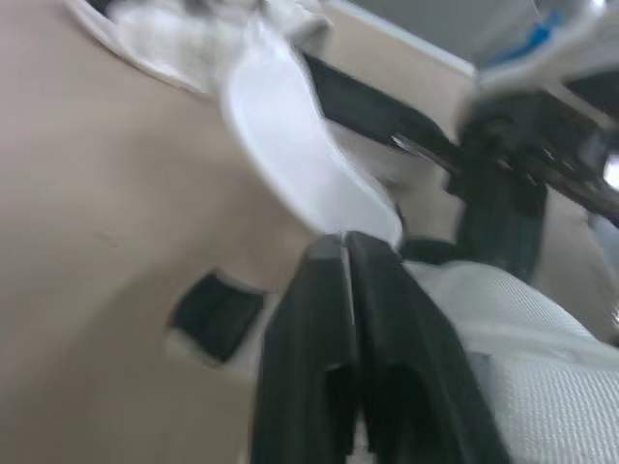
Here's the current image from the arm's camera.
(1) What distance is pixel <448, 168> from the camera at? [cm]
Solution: 19.5 cm.
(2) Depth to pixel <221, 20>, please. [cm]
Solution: 22.8 cm.
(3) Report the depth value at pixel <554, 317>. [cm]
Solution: 9.6 cm.
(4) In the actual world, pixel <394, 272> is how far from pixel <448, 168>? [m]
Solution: 0.140 m.
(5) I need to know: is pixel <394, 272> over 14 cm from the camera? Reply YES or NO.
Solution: NO.
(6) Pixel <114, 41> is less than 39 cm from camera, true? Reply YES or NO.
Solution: YES.
